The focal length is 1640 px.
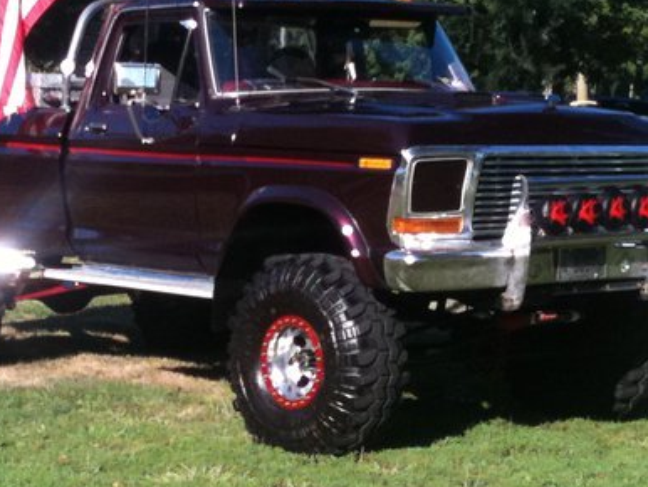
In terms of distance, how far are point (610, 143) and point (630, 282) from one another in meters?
0.66

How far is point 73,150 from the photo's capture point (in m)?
8.75

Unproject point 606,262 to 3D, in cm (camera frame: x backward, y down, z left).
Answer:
(-755, 9, -129)

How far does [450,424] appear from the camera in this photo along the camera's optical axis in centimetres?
826

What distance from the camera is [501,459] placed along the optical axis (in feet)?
24.2

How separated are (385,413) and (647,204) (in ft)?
5.54

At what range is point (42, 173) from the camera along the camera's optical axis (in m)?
8.94

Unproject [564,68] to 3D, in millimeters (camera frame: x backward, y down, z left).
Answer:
(-42776, -4557, -6250)

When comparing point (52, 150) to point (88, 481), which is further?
point (52, 150)

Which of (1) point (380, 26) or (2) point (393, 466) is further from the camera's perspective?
(1) point (380, 26)

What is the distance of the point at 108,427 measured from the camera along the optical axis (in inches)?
310

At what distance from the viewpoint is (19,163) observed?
29.7ft

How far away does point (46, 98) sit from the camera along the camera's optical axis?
9276 mm

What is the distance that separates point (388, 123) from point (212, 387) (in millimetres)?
2685

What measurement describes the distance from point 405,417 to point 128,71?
7.33 feet

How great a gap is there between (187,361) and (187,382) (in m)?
0.78

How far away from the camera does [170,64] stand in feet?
27.8

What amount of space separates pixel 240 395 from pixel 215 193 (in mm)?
1007

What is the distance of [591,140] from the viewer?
7.62 metres

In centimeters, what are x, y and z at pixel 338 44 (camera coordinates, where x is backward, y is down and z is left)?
(-854, -104, -7)

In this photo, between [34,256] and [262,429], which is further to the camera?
[34,256]
